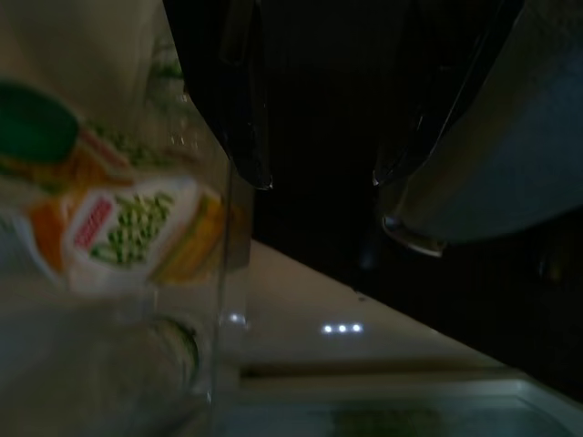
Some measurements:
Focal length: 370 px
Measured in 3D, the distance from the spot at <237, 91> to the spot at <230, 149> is 0.017 meters.
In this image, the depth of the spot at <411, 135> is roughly 0.084 meters.
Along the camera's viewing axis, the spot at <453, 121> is 0.075 meters out.
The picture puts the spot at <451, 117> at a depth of 0.075 meters.
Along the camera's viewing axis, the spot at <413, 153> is 0.086 meters out.
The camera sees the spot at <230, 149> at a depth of 0.086 meters.
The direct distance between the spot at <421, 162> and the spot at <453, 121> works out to 0.016 meters.
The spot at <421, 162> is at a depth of 0.091 meters.
